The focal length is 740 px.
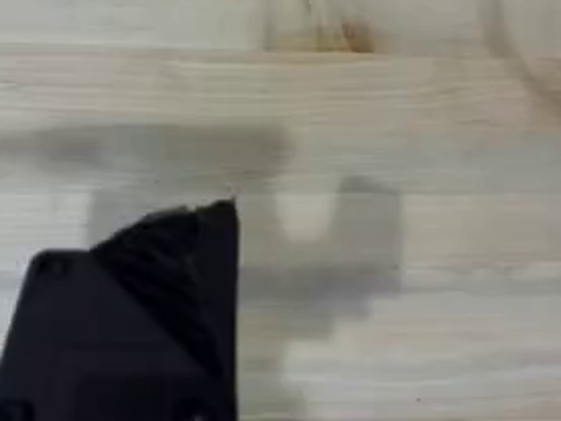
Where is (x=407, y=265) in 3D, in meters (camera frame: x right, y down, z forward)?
(0.082, 0.035, 0.490)

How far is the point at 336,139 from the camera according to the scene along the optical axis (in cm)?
47.7

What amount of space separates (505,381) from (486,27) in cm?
23.4

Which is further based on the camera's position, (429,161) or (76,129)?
(429,161)

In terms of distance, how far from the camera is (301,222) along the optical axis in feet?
1.559

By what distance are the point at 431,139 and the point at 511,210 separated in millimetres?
72

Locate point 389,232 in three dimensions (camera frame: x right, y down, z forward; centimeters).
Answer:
(7.0, 1.4, 48.7)

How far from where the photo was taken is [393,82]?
483 mm

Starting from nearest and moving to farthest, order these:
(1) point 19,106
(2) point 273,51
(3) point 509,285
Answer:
(1) point 19,106, (2) point 273,51, (3) point 509,285

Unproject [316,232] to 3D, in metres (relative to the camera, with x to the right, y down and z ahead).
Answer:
(0.022, 0.014, 0.477)

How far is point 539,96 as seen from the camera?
0.502 meters

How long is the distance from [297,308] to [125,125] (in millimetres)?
159

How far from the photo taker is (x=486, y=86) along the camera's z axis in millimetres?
495

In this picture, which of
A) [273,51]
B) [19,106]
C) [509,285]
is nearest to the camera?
[19,106]

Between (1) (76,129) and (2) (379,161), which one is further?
(2) (379,161)

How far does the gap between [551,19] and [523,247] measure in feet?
0.505

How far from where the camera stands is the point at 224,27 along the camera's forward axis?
1.508 ft

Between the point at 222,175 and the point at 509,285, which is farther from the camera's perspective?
the point at 509,285

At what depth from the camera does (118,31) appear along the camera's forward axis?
447 millimetres

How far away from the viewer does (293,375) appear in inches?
18.85

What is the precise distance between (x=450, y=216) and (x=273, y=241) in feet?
0.390

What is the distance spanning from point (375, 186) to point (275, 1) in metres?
0.135

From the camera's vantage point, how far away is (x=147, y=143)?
45.4 cm
